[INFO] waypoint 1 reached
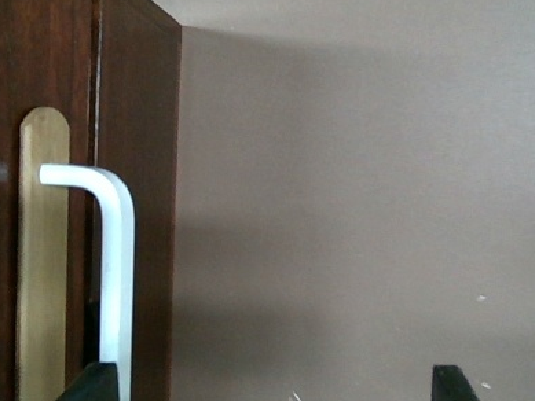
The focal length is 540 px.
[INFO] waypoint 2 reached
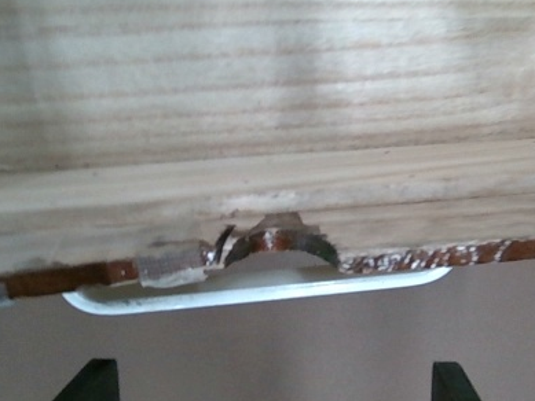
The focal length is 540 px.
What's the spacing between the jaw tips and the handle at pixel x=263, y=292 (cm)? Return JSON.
{"result_cm": 6}
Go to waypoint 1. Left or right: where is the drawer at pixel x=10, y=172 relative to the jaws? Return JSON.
{"result": "left"}
